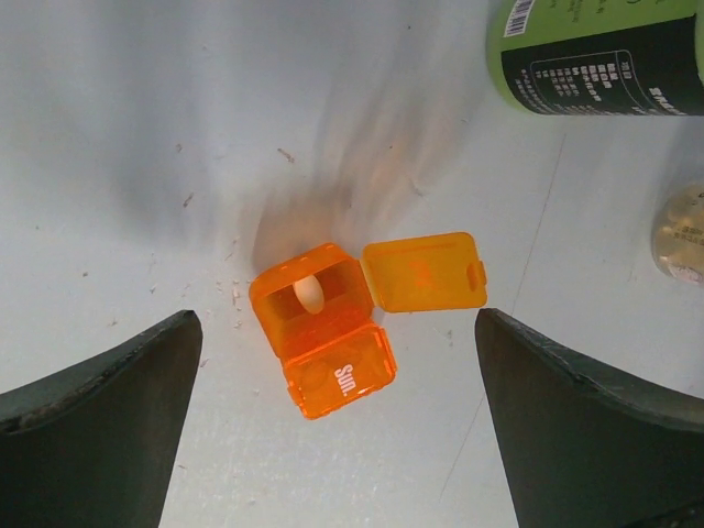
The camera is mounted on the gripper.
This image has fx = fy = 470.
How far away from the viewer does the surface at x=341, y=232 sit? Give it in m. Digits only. 0.183
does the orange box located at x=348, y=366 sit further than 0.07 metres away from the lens Yep.
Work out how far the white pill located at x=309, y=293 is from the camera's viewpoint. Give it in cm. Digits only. 17.0
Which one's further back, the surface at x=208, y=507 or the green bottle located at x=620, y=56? surface at x=208, y=507
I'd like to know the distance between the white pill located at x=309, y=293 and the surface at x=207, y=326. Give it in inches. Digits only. 1.6
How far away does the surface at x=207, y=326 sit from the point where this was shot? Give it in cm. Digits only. 17.6
